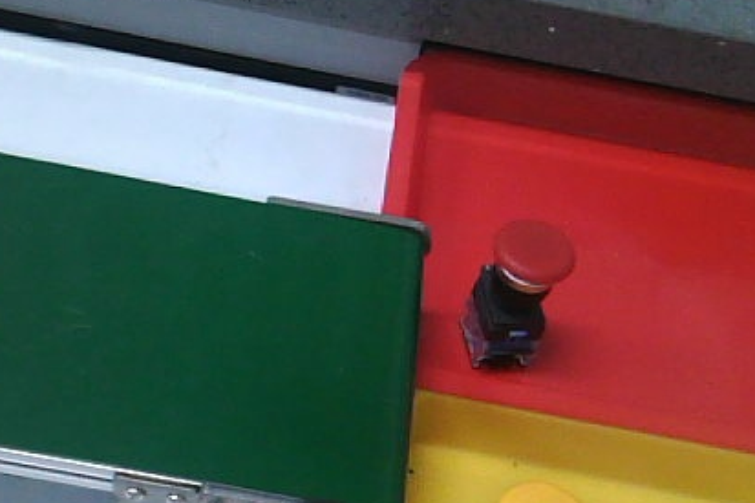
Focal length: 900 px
The range from the camera to the red button is 16.1 inches.
The red button measures 1.4 inches across.
The distance from the camera to the red tray is 19.7 inches.
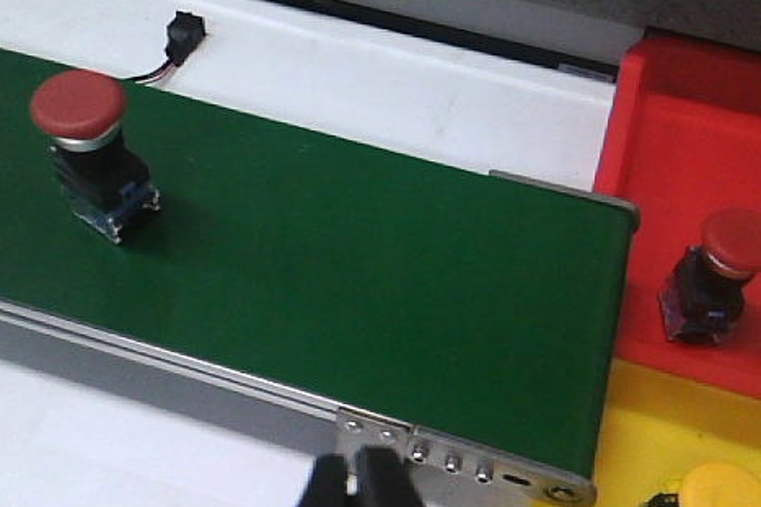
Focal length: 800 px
The range from the camera to the red tray is 20.7 inches.
The distance from the camera to the red button @ [80, 103] is 13.1 inches.
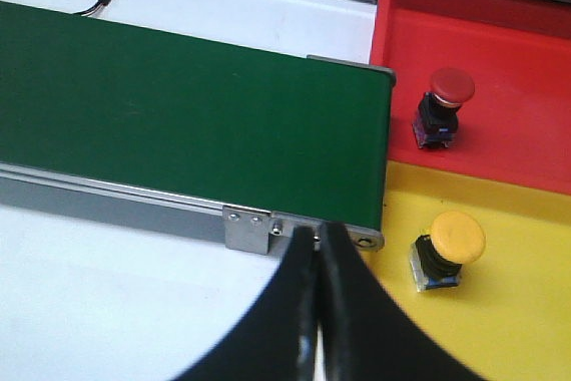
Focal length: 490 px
The range from the camera to the yellow tray @ [546, 308] is 15.2 inches.
The distance from the camera to the red button @ [453, 84] is 16.2 inches.
